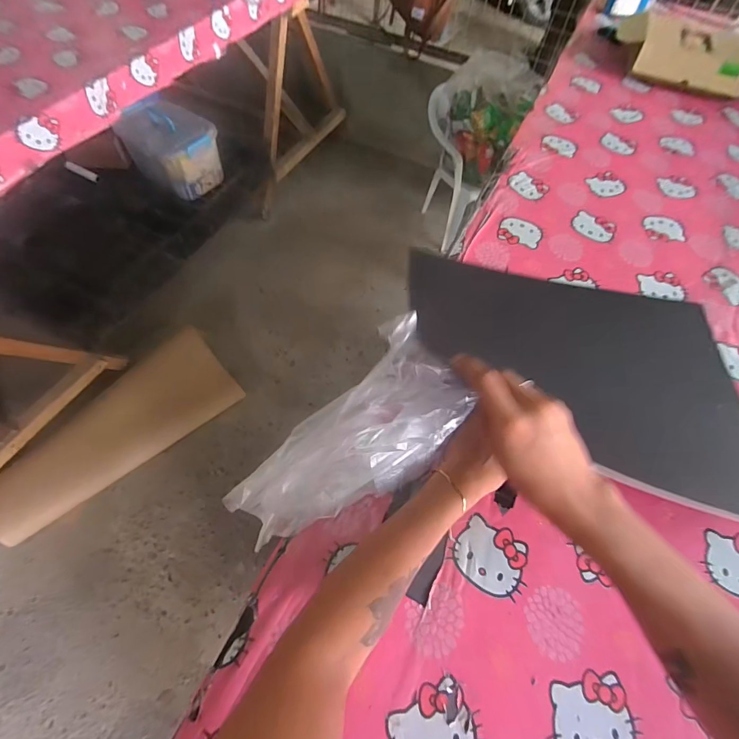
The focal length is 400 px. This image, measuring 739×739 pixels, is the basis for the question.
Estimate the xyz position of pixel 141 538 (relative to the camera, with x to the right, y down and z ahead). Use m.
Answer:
(-0.726, 0.537, 1.258)

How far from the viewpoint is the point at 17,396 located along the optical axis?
1414mm

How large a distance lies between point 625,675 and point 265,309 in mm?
1644

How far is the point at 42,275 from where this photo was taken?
1358 mm

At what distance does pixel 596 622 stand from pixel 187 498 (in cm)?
126.8

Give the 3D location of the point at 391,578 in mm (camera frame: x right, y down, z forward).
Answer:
(20, 192, 364)

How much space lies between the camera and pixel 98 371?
4.389ft

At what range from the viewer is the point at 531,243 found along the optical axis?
730 millimetres

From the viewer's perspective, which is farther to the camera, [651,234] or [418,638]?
[651,234]

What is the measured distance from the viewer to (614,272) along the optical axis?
711mm

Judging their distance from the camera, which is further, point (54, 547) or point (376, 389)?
point (54, 547)

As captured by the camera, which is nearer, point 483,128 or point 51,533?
point 51,533

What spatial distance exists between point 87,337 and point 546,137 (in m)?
1.504

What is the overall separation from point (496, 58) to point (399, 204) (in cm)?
82.7

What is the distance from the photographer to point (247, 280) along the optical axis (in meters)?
1.846

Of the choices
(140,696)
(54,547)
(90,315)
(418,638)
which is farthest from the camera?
(90,315)

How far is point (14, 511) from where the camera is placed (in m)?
1.230

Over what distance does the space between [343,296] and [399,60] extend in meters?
1.254

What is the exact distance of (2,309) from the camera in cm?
131.1

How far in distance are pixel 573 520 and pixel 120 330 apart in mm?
1556

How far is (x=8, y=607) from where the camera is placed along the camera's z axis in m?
1.140

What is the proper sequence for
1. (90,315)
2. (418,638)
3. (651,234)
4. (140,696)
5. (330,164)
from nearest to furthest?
(418,638) < (651,234) < (140,696) < (90,315) < (330,164)

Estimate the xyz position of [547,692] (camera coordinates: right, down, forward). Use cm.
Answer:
(18.2, 33.0, 40.4)
